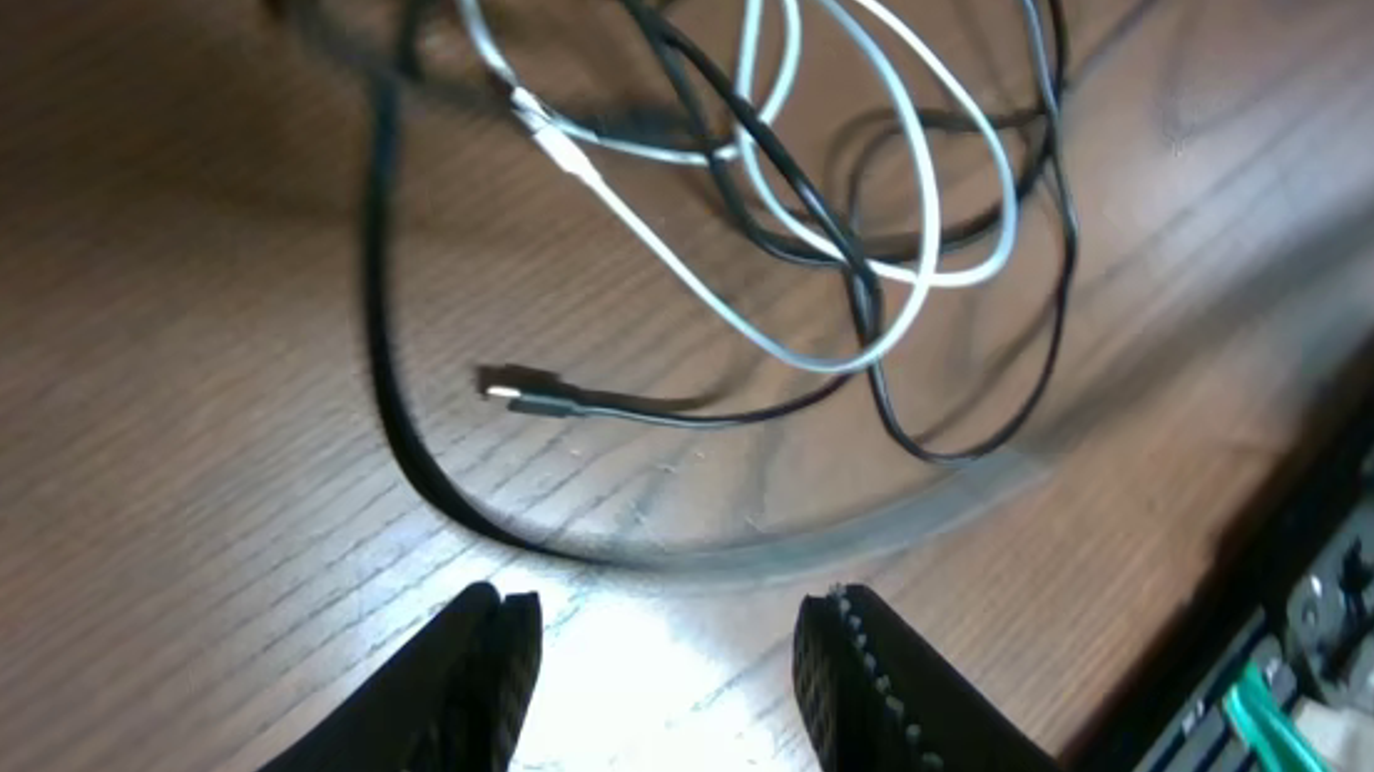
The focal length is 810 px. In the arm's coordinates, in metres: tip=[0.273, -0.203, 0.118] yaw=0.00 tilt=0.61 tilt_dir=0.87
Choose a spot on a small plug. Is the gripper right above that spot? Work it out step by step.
Small plug: at (518, 389)
Going straight down, the gripper lands at: (463, 471)
Gap right in the image ≈ 0.014 m
Gap up in the image ≈ 0.021 m
Image right, in the arm's axes = (cos(yaw), sin(yaw)) = (cos(0.00), sin(0.00)) = (1.000, 0.000)
Image up, in the arm's axes = (-sin(yaw), cos(yaw)) = (0.000, 1.000)
Move = gap right × image right + gap up × image up = 0.014 × (1.000, 0.000) + 0.021 × (0.000, 1.000) = (0.014, 0.021) m
New position = tip + move = (0.273, -0.203) + (0.014, 0.021) = (0.287, -0.182) m
Length of the move = √(0.014² + 0.021²) = 0.025 m
Lined up (within 0.02 m)? 0.025 ≥ 0.02, so no
